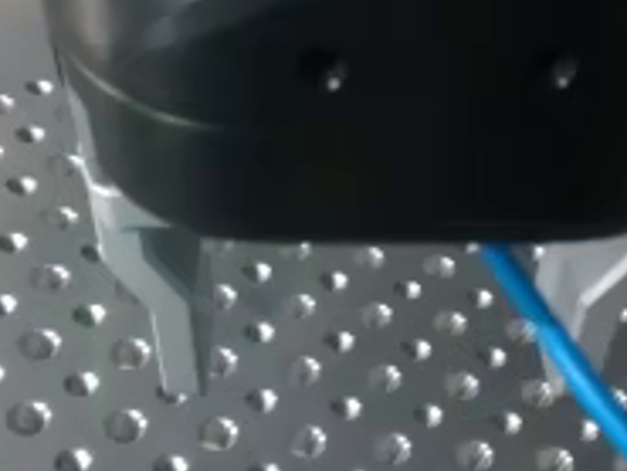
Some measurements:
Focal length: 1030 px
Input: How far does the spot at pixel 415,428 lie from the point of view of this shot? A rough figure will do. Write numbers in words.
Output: twenty-four centimetres
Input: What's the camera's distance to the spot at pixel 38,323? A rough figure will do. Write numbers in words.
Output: twenty-three centimetres
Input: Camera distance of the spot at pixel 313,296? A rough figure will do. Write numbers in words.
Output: twenty-six centimetres
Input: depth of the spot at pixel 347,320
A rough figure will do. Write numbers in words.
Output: twenty-five centimetres
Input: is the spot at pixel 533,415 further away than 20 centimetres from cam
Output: yes
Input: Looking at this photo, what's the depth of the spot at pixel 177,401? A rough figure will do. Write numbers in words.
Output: twenty-three centimetres
